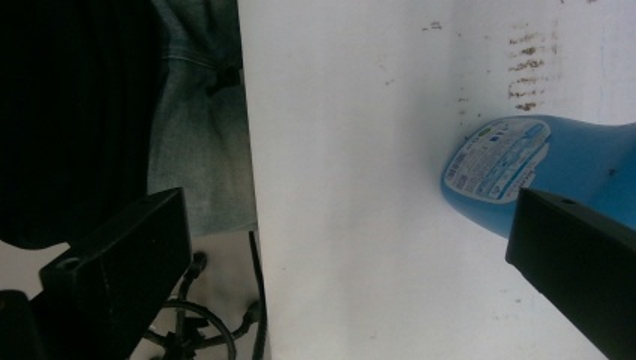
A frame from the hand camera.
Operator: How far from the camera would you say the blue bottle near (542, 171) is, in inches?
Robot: 6.6 in
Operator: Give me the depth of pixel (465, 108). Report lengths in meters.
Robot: 0.278 m
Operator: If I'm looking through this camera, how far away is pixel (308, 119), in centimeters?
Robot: 28.1 cm
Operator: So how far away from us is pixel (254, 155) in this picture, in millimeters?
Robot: 287 mm
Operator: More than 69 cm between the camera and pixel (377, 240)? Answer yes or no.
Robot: no
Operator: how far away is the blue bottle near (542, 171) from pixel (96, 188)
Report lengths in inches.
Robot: 14.5 in
